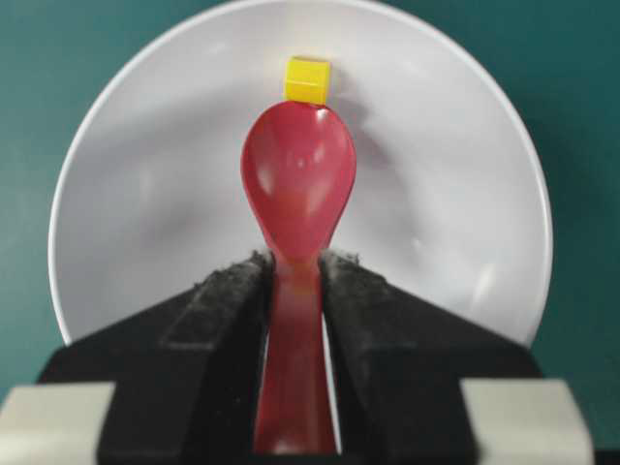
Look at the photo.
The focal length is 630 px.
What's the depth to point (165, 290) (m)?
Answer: Approx. 0.229 m.
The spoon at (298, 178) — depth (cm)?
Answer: Approx. 19.1 cm.
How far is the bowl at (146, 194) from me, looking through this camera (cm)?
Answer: Approx. 22.7 cm.
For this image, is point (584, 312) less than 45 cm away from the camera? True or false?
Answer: True.
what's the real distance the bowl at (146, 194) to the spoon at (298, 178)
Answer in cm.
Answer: Approx. 6.6 cm.
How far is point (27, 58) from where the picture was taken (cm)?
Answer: Approx. 28.9 cm.
